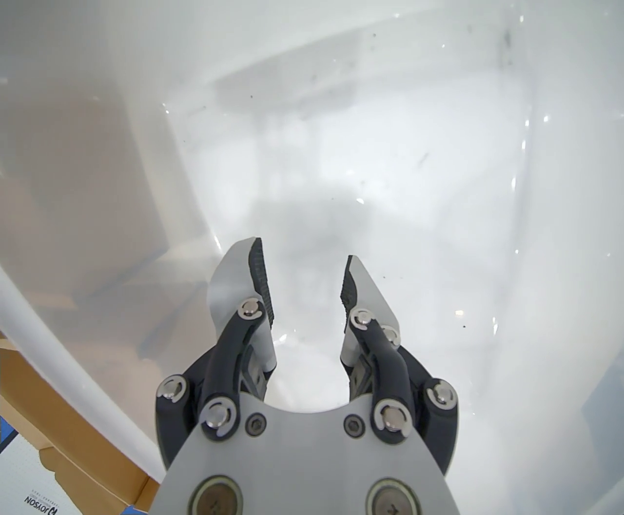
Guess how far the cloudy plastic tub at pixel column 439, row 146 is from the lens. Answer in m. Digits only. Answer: 0.109
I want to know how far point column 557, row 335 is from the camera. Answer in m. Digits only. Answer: 0.142
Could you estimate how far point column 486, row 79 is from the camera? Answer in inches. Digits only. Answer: 3.7
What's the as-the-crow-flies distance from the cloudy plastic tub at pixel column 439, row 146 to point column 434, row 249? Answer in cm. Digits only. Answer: 5.4
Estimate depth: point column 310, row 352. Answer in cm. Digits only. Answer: 18.3
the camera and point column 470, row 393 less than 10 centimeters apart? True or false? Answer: false
